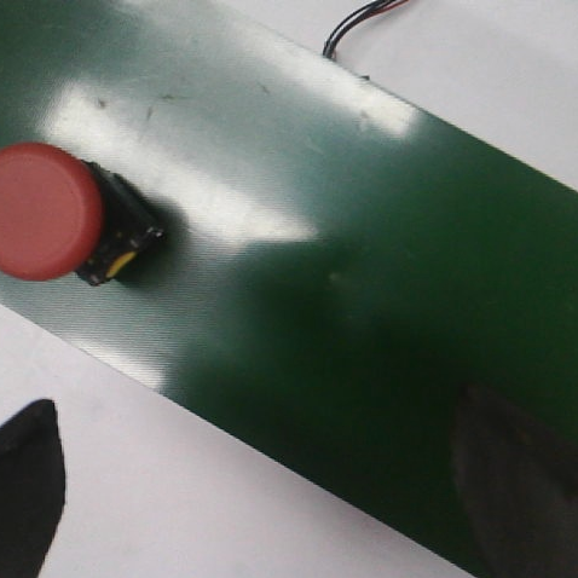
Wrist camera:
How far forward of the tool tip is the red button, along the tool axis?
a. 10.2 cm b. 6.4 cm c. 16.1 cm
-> b.
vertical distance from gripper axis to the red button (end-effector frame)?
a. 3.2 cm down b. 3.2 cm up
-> b.
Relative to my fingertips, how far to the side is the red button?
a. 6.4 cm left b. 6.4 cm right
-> a.
